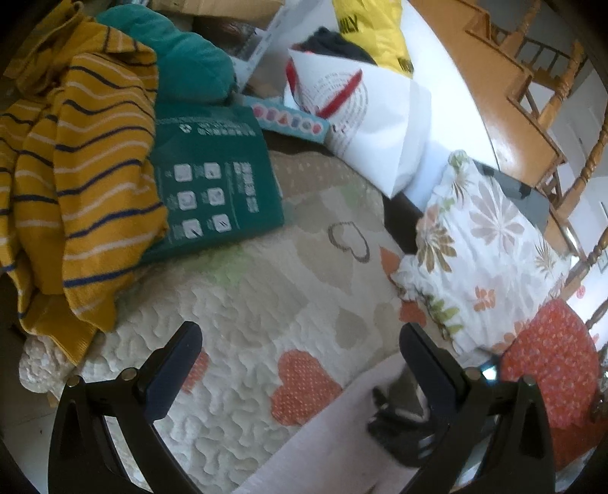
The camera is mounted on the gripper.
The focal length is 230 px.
Any idea how far the green pack at (217, 190) is from the point at (173, 426)? No need to be exact. That's roughly 262 mm.
what is distance of the white paper bag at (365, 114) to the camera
No need to be exact. That's 449 mm.
What's the depth to the green pack at (217, 190)? No need to be exact. Close to 268 mm.
Is the quilt at (266, 304) more in the foreground than the floral pillow at (483, 243)? True or false? True.
As seen in the photo, which lies farther from the camera: the point at (159, 222) or the point at (165, 116)? the point at (165, 116)
Would you say the point at (219, 123) is behind the point at (320, 219), depth-wise, from the camera's view? True or false? False.
